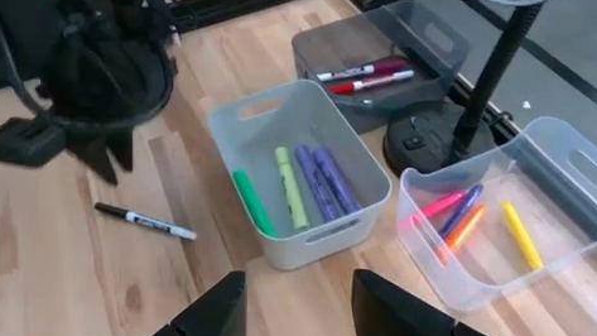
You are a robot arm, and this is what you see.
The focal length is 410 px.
how far till the fingertips are even with the orange marker @ (455,234)
1) 30.6 cm
2) 120.1 cm
3) 60.6 cm
4) 15.5 cm
-> 1
Left or right: which way must the jaws travel to line up with the orange marker @ (455,234)?
1) right
2) left
-> 1
